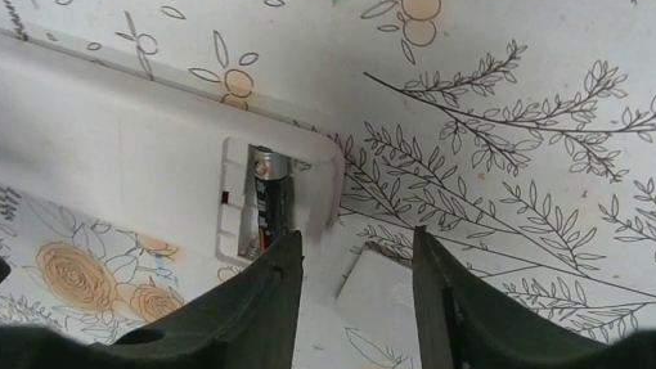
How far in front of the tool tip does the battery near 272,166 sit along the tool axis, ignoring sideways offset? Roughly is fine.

19 mm

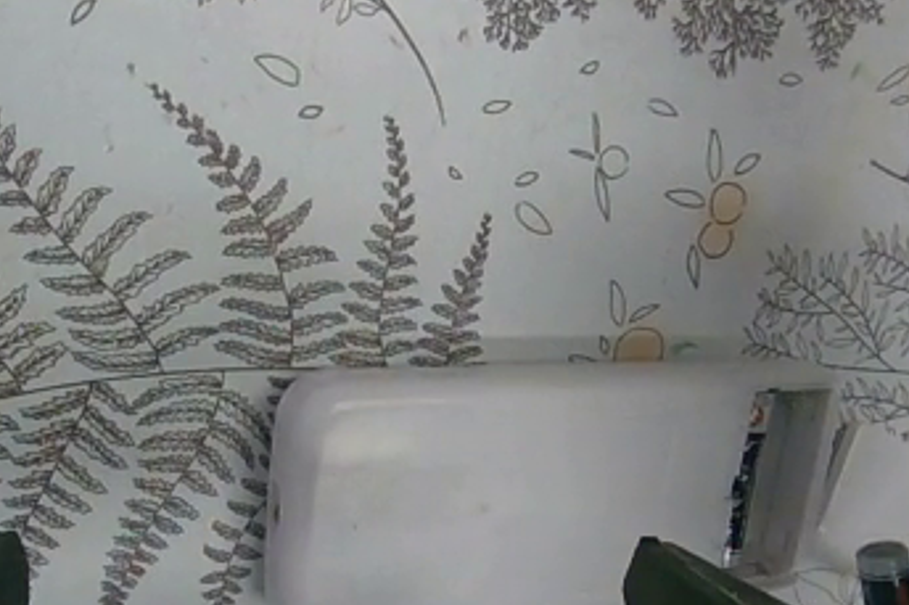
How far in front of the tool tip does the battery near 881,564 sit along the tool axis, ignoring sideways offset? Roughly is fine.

35 mm

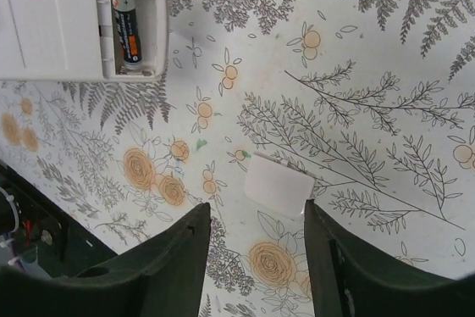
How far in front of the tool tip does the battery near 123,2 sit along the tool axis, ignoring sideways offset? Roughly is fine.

81 mm

